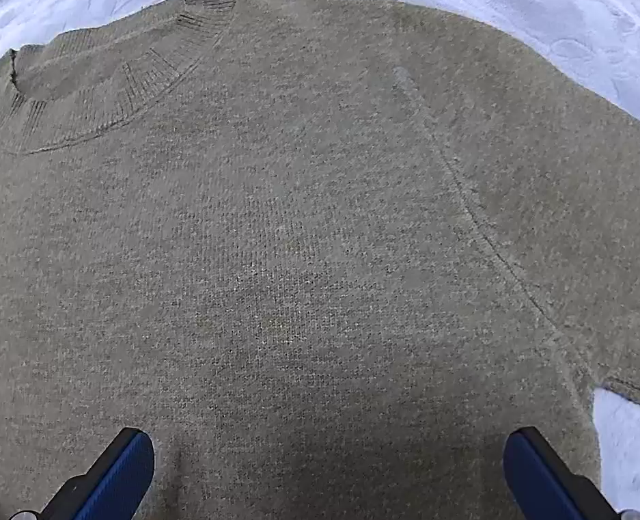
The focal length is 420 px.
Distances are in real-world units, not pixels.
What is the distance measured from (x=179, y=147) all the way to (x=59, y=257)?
0.232 feet

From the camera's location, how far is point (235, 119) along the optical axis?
6.70 inches

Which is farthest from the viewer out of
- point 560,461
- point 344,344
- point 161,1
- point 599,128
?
point 161,1

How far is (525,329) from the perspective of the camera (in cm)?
13.2

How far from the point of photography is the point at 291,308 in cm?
14.0

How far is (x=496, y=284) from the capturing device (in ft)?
0.453

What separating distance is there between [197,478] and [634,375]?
17.0 centimetres

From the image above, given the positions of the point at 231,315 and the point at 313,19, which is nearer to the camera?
the point at 231,315

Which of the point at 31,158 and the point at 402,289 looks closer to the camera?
the point at 402,289

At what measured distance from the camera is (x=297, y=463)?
125mm

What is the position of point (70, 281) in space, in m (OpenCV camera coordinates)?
(-0.104, 0.006, 0.155)

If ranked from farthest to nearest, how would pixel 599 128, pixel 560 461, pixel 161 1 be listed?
pixel 161 1, pixel 599 128, pixel 560 461

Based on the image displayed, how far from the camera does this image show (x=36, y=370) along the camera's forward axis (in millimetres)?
145

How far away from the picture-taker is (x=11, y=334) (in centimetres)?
15.1

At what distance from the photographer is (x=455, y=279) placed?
13.8cm

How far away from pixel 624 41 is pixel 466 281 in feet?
0.647

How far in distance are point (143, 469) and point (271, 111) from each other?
0.467ft

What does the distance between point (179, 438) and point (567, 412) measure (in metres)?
0.136

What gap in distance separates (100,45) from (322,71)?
138 millimetres

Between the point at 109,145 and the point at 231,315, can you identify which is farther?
the point at 109,145

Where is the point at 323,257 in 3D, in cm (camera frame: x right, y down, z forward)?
(0.1, -0.1, 14.2)

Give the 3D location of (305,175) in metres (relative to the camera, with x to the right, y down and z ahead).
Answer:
(-0.005, -0.031, 0.156)

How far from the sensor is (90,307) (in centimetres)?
14.8
